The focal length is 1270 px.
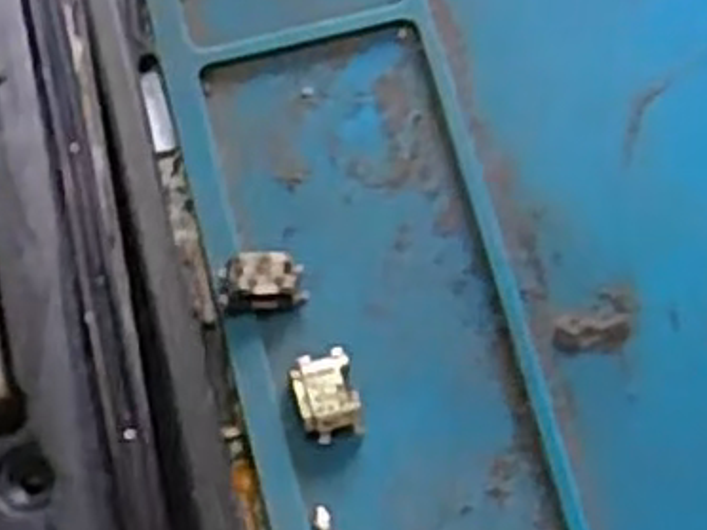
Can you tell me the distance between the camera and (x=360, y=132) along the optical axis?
0.15m

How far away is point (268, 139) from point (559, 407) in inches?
1.83

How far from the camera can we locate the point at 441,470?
139 millimetres

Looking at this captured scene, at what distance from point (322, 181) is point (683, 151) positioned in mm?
43

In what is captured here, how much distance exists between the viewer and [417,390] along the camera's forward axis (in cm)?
14.2

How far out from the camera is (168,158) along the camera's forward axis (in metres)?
0.15

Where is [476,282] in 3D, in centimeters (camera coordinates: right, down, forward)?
(1.4, 0.2, 14.7)

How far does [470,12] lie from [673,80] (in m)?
0.03

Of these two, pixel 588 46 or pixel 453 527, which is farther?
pixel 588 46

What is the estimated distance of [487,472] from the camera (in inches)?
5.51

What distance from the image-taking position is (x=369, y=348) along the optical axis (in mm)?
143

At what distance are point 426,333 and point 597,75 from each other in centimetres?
3.9

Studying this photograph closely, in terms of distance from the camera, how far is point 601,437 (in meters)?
0.14

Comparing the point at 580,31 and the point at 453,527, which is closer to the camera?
the point at 453,527

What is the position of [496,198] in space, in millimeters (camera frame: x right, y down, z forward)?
(17, -8, 150)

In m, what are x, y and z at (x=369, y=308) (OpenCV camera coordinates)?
(0.002, 0.005, 0.145)

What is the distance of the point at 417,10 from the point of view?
0.521 feet

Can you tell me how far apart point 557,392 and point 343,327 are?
2.5cm

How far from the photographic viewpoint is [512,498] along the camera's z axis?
0.455ft
